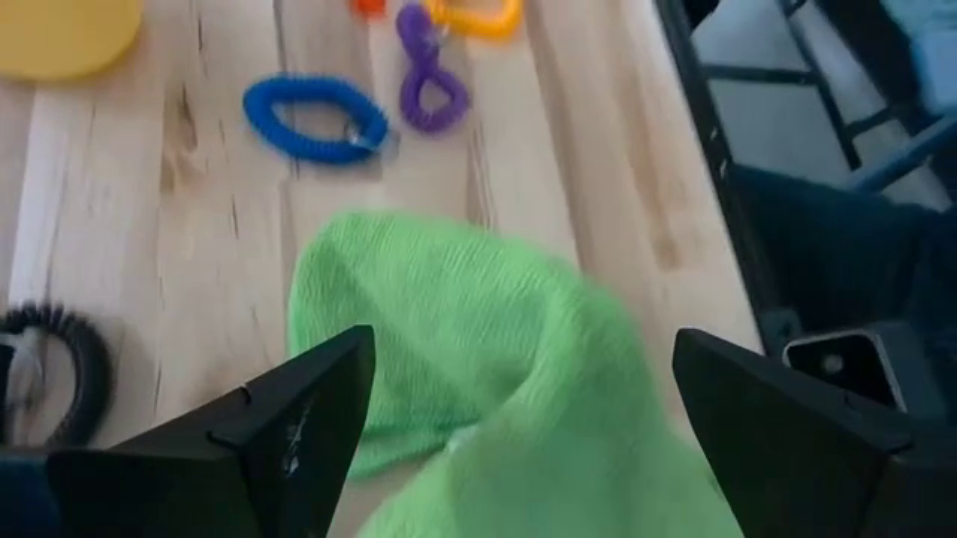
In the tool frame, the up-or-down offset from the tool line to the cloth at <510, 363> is 1.1 cm down.
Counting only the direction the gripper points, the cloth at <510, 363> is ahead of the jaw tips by 1.6 cm.
